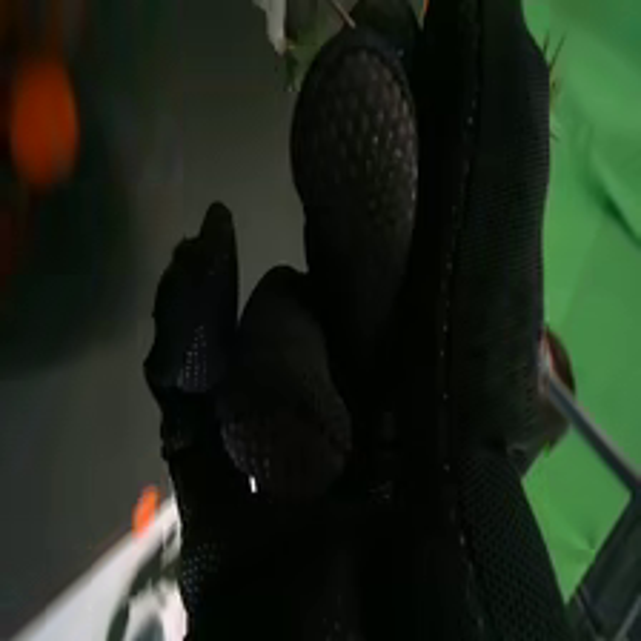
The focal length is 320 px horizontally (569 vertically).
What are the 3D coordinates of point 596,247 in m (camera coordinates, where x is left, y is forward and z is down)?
(-0.961, 1.128, -0.141)

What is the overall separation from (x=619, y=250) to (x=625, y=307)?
4.72 inches

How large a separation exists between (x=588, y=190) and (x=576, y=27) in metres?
0.307

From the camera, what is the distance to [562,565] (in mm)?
1418

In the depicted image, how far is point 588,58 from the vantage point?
1016 mm

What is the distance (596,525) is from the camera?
1392 mm

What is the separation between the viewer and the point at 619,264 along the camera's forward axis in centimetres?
112.0

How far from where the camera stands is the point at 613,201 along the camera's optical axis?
1092mm

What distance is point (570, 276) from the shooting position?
45.59 inches

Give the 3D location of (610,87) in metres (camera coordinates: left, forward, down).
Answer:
(-0.914, 1.021, -0.414)

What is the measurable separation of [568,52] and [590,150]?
20.4 cm

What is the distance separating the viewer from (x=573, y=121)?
106.8cm

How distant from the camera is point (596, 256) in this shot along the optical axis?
113.2 centimetres

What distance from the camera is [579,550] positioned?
1407 millimetres

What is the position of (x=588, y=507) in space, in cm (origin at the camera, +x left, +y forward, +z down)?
(-114.5, 138.8, 46.2)
